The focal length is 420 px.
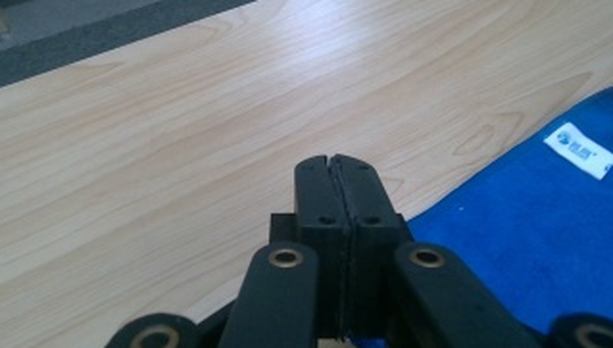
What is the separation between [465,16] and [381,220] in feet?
0.952

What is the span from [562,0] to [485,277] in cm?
26.3

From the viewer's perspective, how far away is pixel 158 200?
0.217m

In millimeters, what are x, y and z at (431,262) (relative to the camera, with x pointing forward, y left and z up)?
(76, -22, -16)

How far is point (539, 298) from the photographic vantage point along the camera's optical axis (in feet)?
0.649

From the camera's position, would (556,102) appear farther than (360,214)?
Yes

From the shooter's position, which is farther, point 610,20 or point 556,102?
point 610,20

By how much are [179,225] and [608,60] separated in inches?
12.24

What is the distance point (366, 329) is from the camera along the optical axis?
85mm

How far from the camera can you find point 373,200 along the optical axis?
9.4cm

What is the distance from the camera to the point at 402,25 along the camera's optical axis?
0.311 m

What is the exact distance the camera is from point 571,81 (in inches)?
11.28

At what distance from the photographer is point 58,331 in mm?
177

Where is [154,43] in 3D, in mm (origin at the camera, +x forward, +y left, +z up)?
(287, 107, 92)

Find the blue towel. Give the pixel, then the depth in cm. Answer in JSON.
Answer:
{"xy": [573, 245], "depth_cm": 21.4}

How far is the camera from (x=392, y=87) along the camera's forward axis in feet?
0.898

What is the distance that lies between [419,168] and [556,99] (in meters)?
0.115
